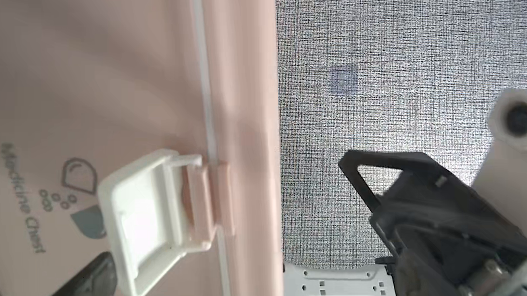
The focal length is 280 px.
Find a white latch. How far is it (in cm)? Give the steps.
Location: (148, 245)
Opposite edges: (146, 155), (170, 267)
Size in the image = √((170 − 146)² + (267 − 155)²) = 115 px
Physical size ≈ 3.8 cm
Distance from the camera = focal length × physical size ÷ size in the image = 280 × 3.8 ÷ 115 = 9.3 cm
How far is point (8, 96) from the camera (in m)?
0.125
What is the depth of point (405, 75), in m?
0.661
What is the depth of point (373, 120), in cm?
67.7
